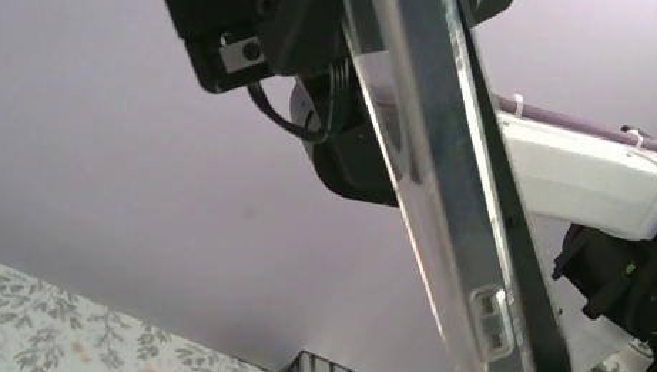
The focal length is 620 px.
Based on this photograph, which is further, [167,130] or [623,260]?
[167,130]

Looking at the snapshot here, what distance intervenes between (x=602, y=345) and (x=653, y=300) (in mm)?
51

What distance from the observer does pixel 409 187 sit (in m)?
0.113

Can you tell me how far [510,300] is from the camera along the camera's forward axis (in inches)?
3.87

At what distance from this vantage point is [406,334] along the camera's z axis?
32.65 inches

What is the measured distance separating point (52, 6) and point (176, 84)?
5.40 inches

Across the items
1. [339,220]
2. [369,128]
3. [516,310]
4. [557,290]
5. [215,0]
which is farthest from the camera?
[339,220]

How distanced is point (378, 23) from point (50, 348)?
60.3cm

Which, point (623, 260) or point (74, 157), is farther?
point (74, 157)

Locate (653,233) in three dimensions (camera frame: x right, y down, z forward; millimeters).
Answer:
(212, 30, 384)

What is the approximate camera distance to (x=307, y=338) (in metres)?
0.816

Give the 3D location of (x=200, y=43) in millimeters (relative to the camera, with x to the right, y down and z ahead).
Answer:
(-41, -46, 208)

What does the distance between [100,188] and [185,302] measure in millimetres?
173

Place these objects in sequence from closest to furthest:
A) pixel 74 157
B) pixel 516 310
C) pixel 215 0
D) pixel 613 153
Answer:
pixel 516 310
pixel 215 0
pixel 613 153
pixel 74 157

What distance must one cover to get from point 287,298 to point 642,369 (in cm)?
95.9

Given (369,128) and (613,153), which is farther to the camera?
(613,153)

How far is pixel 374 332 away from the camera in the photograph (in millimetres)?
823

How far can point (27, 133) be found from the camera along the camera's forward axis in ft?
2.265

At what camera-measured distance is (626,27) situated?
2.246 feet

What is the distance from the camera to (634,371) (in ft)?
4.271

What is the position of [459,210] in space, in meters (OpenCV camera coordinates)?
(0.022, 0.004, 0.099)

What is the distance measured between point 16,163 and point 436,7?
0.698 meters

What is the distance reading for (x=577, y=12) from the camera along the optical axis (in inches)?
26.55
